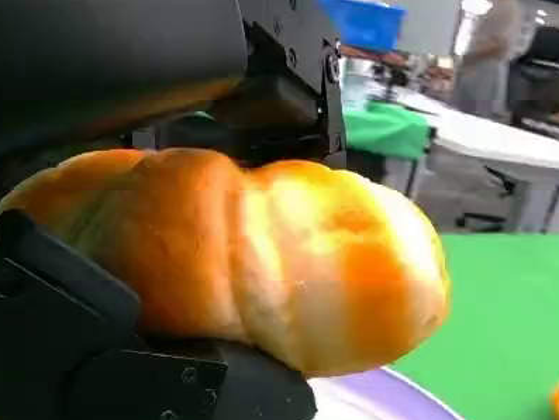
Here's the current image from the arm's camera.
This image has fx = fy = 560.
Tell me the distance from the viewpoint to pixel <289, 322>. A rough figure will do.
approximately 4 inches
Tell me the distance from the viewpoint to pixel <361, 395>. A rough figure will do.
approximately 11 inches
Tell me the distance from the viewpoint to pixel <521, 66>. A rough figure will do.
approximately 120 inches
